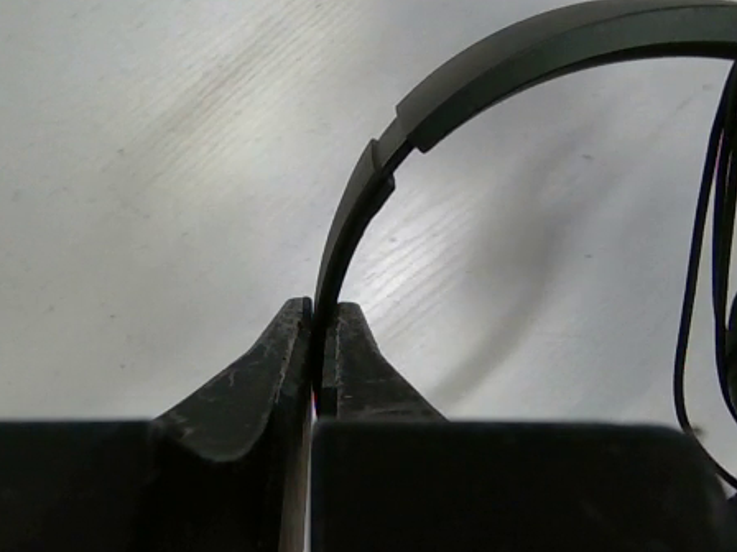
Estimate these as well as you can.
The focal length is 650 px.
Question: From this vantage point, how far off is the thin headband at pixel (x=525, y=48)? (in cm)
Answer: I'd estimate 10.5 centimeters.

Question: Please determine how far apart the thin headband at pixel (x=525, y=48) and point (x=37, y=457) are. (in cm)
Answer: ~9.6 centimeters

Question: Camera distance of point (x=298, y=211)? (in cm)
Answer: The camera is 25.4 centimeters from point (x=298, y=211).

